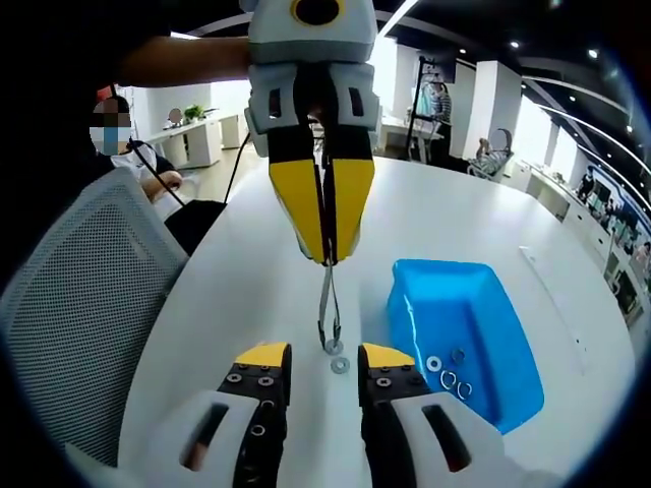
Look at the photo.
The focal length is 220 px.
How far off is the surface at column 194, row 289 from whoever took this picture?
I'd estimate 20.7 cm.
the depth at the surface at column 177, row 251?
23.3 cm or so.
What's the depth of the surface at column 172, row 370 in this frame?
Maybe 13.1 cm.
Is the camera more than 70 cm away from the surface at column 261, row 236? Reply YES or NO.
NO.
